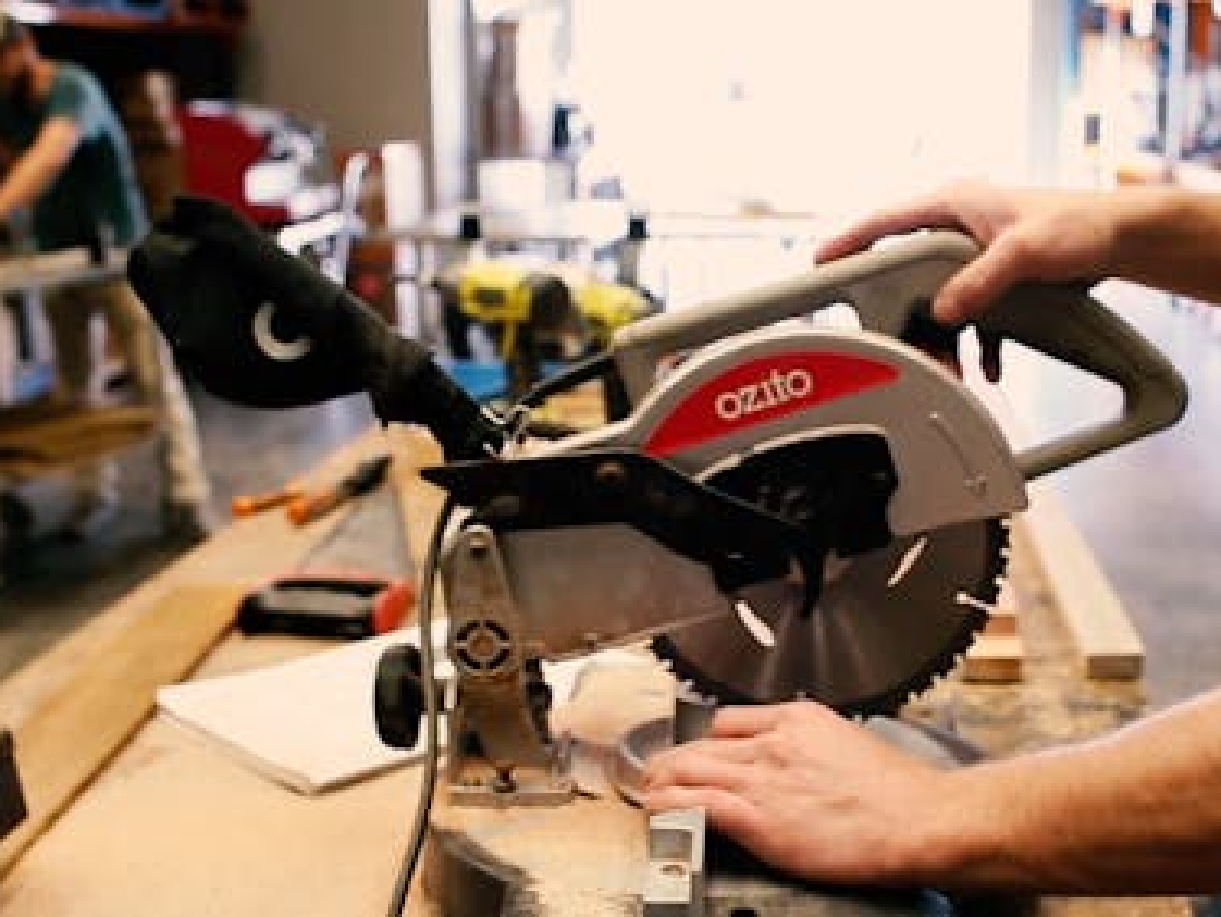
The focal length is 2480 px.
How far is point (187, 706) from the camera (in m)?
1.652
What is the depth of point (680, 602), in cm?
135.9
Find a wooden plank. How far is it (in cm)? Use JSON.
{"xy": [132, 660], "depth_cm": 177.9}
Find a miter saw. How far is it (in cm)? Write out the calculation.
Pixel: (670, 494)
Edges: (181, 357), (1160, 425)
Apparent size = √((1160 − 181)² + (425 − 357)²) = 981 px
True size ≈ 53.5 cm
Distance = focal length × true size ÷ apparent size = 2480 × 53.5 ÷ 981 = 135.2 cm
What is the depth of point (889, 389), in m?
1.337
